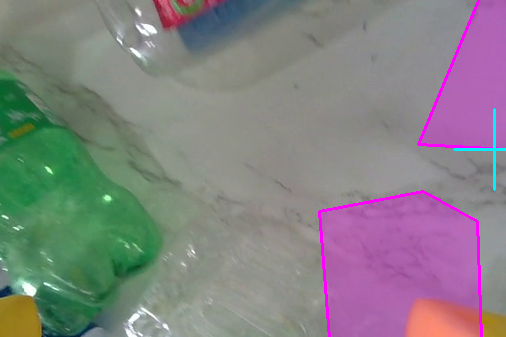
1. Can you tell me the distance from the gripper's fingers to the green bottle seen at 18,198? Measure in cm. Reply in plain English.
Straight-line range from the fingertips to the green bottle seen at 18,198: 9.8 cm.
